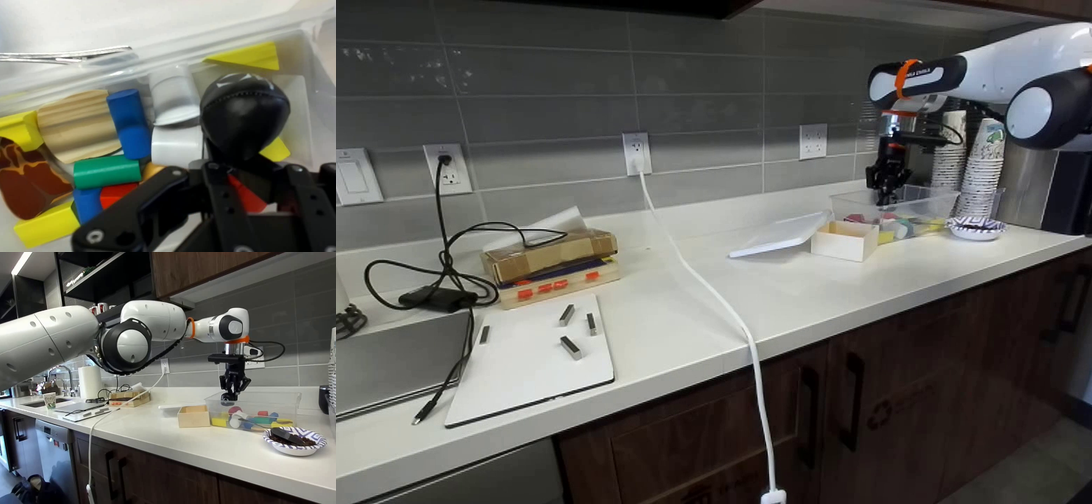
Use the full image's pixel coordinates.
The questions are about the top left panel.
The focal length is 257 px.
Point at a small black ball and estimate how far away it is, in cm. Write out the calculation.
Position in the image: (244, 116)
Endpoints: (208, 140), (275, 84)
Apparent span = √((275 − 208)² + (140 − 84)²) = 87 px
Real span ≈ 4.6 cm
Distance = focal length × real span ÷ apparent span = 257 × 4.6 ÷ 87 = 13.6 cm
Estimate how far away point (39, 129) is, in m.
0.241
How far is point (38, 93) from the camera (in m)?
0.234
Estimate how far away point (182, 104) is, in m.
0.210
